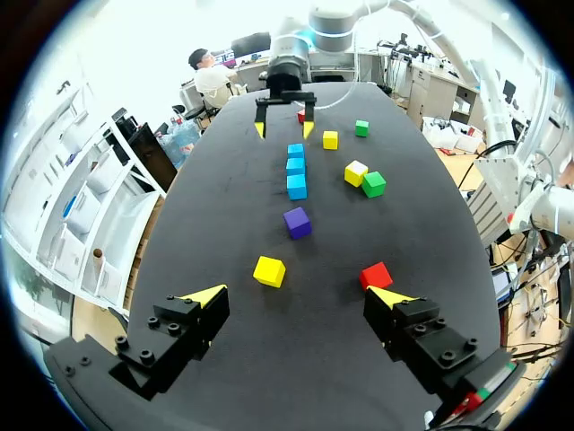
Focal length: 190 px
camera range to point (x=379, y=82) (cm) = 206.7
viewer distance to the yellow cube located at (x=270, y=270) (cm) = 23.0
distance camera to the red cube located at (x=377, y=276) (cm) = 20.7
line length the yellow cube located at (x=270, y=270) to point (x=388, y=347) (cm) = 18.0
3D dist point (x=332, y=75) to the red cube located at (x=377, y=276) (cm) = 309.9
point (x=332, y=75) distance to camera (cm) = 225.5
